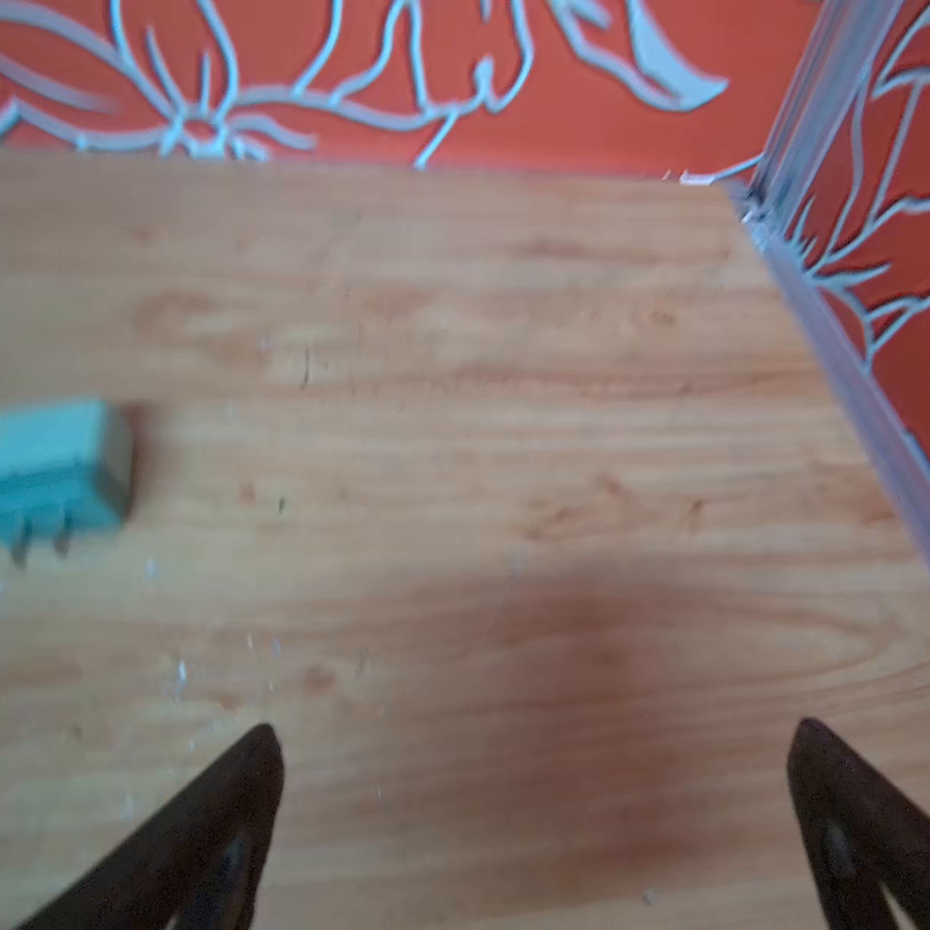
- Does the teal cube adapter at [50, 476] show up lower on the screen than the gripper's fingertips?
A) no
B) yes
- A
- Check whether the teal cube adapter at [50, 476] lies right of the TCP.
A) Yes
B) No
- B
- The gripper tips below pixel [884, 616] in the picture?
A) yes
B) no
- A
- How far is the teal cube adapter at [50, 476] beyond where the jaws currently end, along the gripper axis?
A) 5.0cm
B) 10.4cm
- B
